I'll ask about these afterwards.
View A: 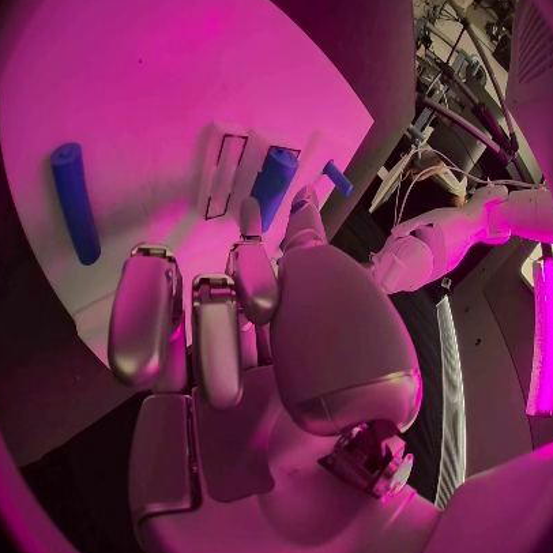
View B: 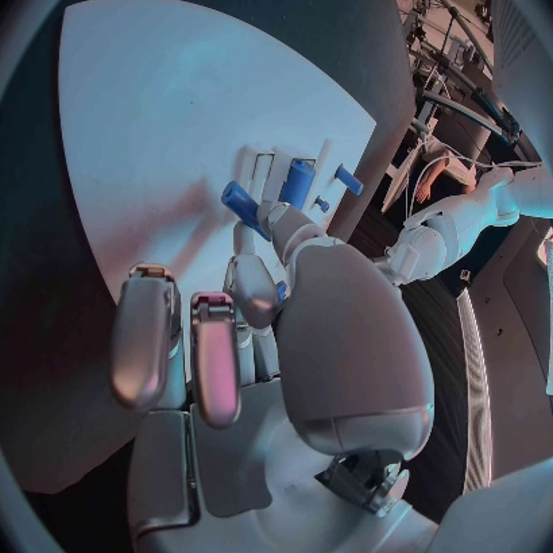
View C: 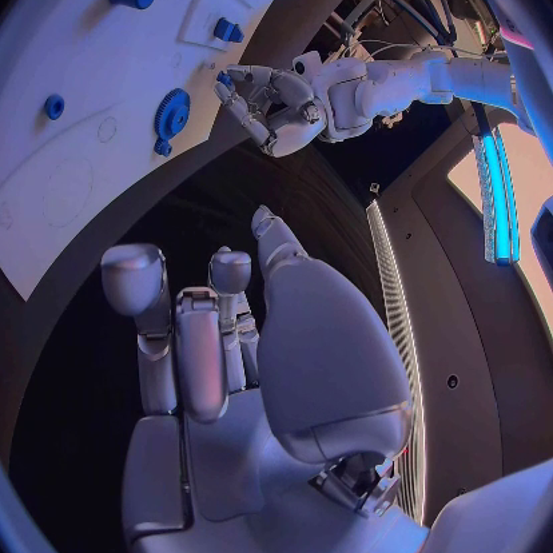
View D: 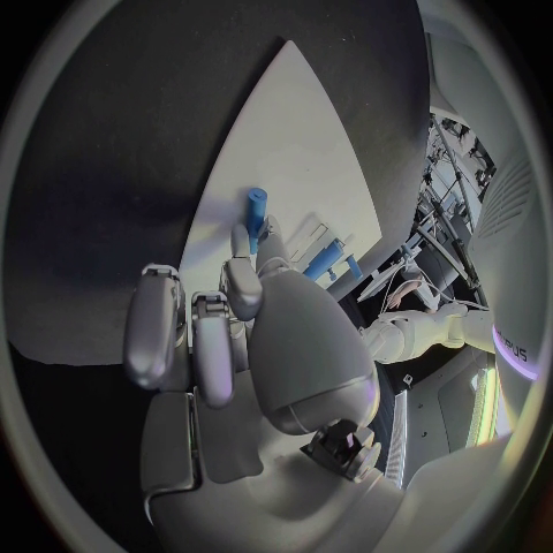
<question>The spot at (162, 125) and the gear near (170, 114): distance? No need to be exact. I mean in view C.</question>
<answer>15 mm</answer>
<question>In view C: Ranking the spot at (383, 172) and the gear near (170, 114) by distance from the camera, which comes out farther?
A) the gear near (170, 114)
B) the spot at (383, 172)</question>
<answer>B)</answer>
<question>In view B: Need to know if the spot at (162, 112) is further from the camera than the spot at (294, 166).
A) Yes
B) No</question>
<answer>B)</answer>
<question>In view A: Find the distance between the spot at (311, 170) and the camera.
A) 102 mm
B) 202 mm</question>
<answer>B)</answer>
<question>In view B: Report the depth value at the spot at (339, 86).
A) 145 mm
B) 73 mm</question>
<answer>A)</answer>
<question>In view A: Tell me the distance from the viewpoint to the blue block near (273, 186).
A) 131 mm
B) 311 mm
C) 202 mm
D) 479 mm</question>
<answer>A)</answer>
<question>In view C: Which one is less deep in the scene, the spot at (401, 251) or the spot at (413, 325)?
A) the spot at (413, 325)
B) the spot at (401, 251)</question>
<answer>A)</answer>
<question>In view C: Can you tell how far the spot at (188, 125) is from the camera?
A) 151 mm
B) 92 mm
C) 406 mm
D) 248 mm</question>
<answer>D)</answer>
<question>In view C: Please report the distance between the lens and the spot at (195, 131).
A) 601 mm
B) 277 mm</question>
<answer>B)</answer>
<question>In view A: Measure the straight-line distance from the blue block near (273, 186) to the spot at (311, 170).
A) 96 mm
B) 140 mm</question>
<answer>A)</answer>
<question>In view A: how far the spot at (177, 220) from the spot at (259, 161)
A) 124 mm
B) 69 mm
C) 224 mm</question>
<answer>B)</answer>
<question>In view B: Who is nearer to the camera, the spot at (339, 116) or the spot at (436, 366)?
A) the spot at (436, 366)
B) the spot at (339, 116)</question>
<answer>B)</answer>
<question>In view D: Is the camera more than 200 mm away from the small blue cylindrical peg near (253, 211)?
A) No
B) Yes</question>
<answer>A)</answer>
